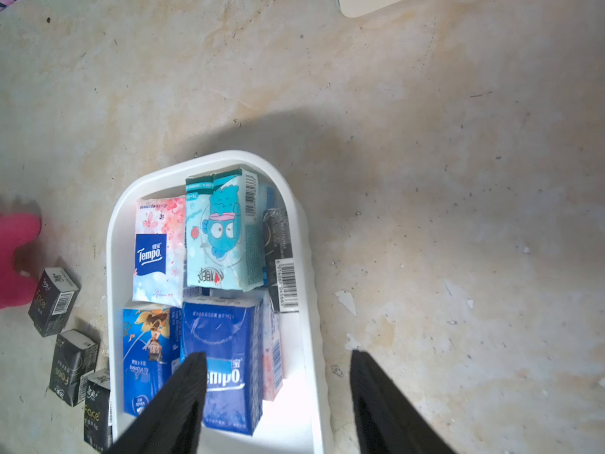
Q1. Is `depth(the black packet at x=56, y=294) - depth(the blue packet at x=222, y=324)` positive or negative?
Options: positive | negative
A1. positive

Q2. To drag the black packet at x=56, y=294 away from the blue packet at x=222, y=324, should I pull it leftward in the picture?
Options: yes | no
A2. yes

Q3. Which way in the image should the black packet at x=56, y=294 be dragged so it ends up nearer the blue packet at x=222, y=324, left or right?
Options: right | left
A3. right

